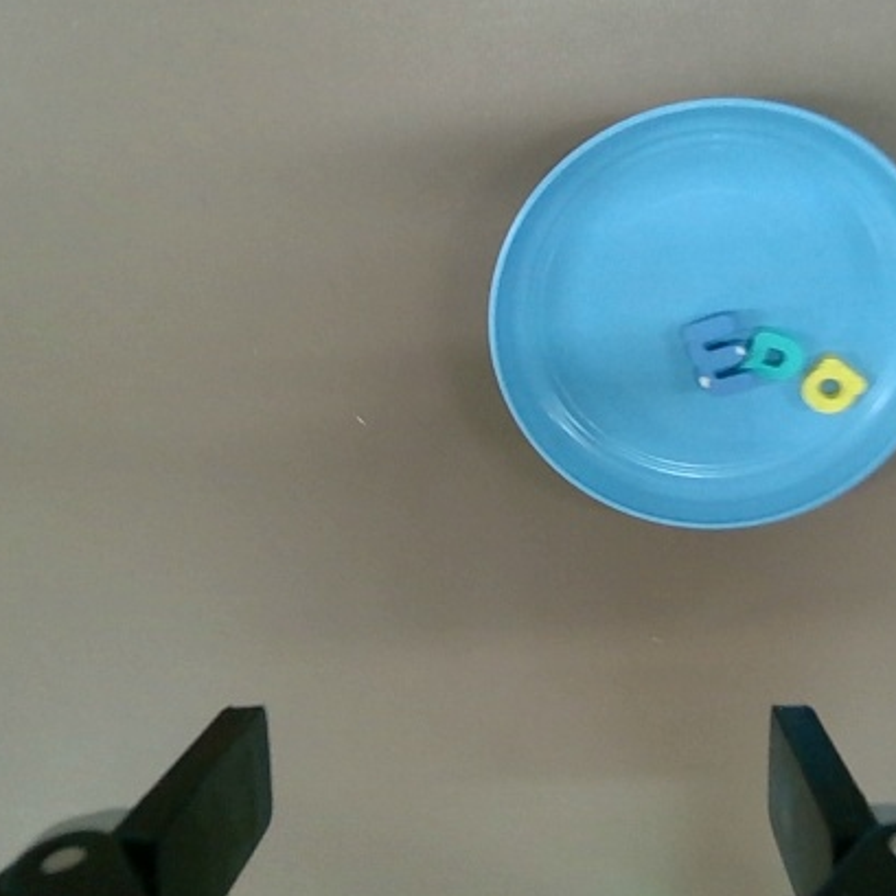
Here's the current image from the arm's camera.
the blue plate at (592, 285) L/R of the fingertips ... right
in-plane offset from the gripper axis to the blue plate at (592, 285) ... right: 1.7 cm, up: 9.6 cm
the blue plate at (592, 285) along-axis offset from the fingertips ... 22.4 cm
